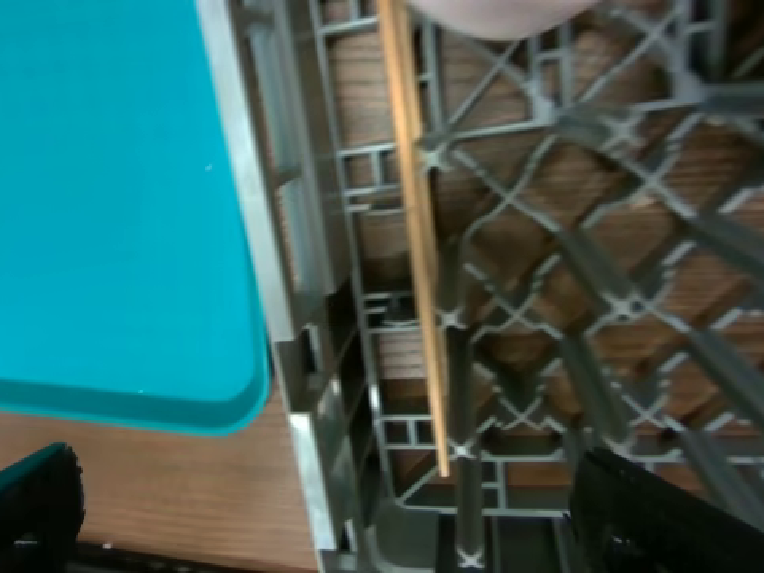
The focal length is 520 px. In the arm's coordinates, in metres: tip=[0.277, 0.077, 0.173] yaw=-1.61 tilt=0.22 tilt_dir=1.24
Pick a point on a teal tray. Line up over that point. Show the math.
Teal tray: pixel (37, 280)
Where the gripper would land: (403, 231)
Offset right in the picture ≈ -0.226 m
Offset up in the picture ≈ -0.048 m
Picture right, in the arm's axes = (cos(yaw), sin(yaw)) = (cos(-1.61), sin(-1.61)) = (-0.039, -0.999)
Picture up, in the arm's axes = (-sin(yaw), cos(yaw)) = (0.999, -0.039)
Move = offset right × picture right + offset up × picture up = -0.226 × (-0.039, -0.999) + (-0.048) × (0.999, -0.039) = (-0.039, 0.228) m
Target = tip + move = (0.277, 0.077) + (-0.039, 0.228) = (0.238, 0.305) m
Distance to move = √((-0.039)² + 0.228²) = 0.231 m
Lined up to begin with (within 0.02 m)? 0.231 ≥ 0.02, so no
